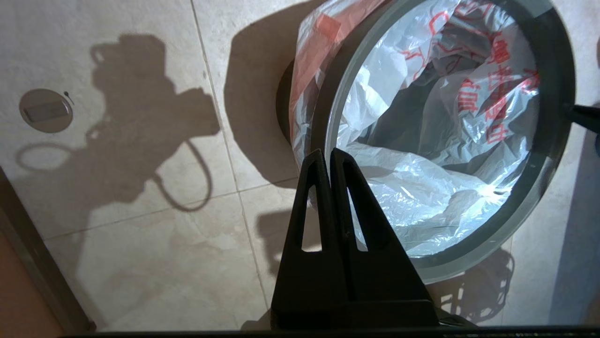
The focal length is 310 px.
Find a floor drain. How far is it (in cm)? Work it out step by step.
Pixel: (45, 111)
Edges: (39, 131), (52, 90)
Apparent span = √((52 − 39)² + (131 − 90)²) = 43 px
Actual span ≈ 5.8 cm
Distance = focal length × actual span / apparent span = 310 × 5.8 / 43 = 41.8 cm
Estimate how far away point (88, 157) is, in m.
0.435
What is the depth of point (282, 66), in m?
0.473
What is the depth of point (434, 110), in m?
0.331
